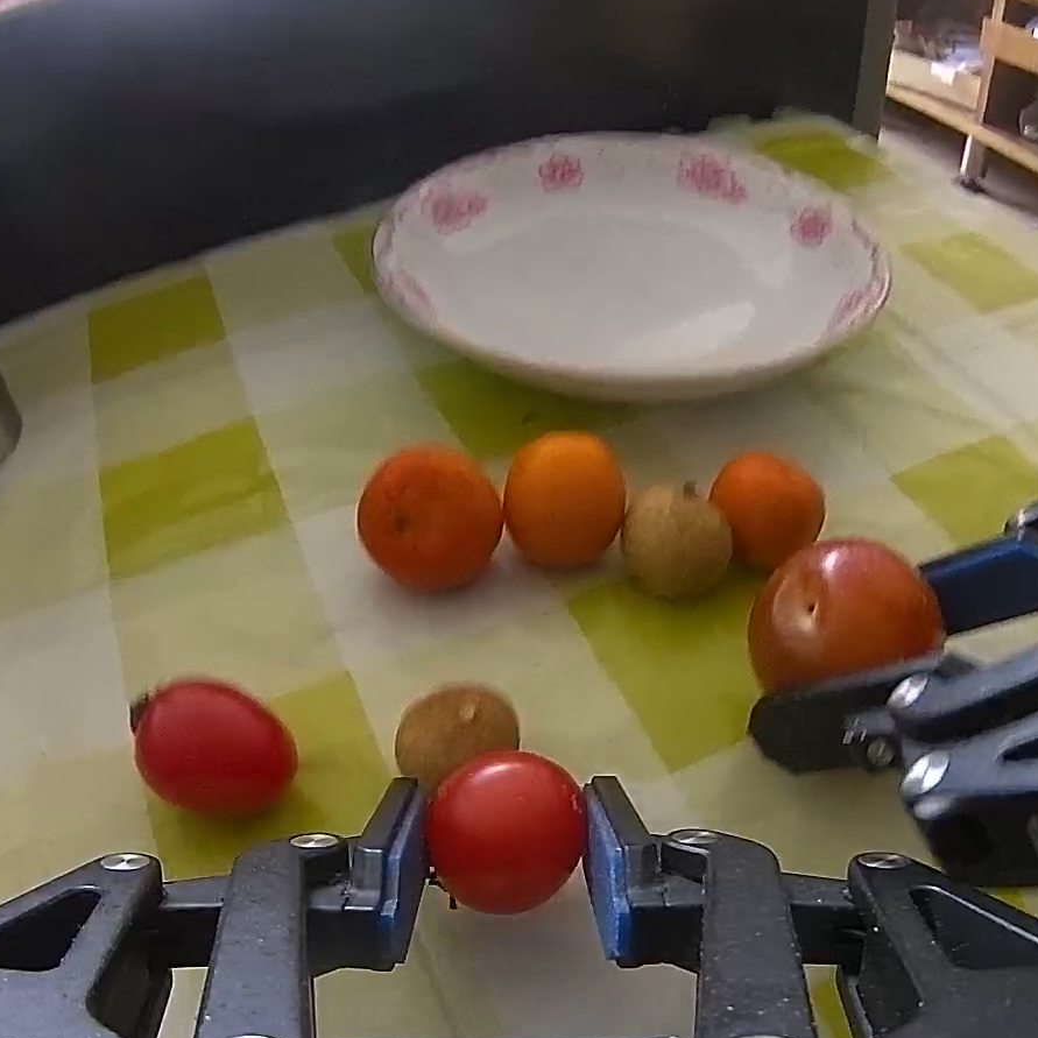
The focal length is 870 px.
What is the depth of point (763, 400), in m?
0.269
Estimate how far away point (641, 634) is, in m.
0.212
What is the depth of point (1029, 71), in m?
1.004
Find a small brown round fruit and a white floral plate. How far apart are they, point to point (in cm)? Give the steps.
Small brown round fruit: at (677, 542), depth ≈ 20.6 cm
White floral plate: at (644, 268), depth ≈ 31.1 cm
Difference in the image plane ≈ 11.2 cm
Depth difference = 31.1 − 20.6 = 10.5 cm
Straight-line distance = √(difference in the image plane² + depth difference²) = √(11.2² + 10.5²) = 15.4 cm
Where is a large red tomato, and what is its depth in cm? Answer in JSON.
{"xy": [846, 605], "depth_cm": 16.1}
